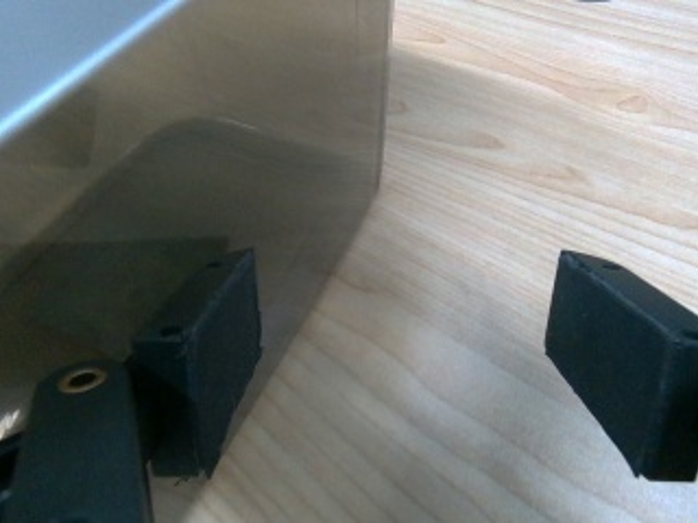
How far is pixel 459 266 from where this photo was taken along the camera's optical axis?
0.17 metres

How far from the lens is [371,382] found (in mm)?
149

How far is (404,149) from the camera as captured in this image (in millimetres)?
212

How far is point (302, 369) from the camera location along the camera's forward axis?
15.4 centimetres

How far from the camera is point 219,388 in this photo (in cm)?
7.7

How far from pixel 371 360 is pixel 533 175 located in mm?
106

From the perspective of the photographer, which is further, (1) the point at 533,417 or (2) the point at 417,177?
(2) the point at 417,177

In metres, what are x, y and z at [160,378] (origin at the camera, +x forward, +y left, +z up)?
(0.068, 0.027, -0.017)

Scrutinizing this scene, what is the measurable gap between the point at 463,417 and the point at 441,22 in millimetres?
230

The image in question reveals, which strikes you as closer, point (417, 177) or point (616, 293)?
point (616, 293)

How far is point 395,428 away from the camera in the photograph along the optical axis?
140 mm

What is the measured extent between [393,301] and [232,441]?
69 millimetres

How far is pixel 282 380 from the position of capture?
0.15 metres

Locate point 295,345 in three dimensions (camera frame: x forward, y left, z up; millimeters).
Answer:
(160, 18, -28)

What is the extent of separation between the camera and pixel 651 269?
16.4cm

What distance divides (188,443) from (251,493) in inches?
2.93

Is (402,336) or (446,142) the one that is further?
(446,142)
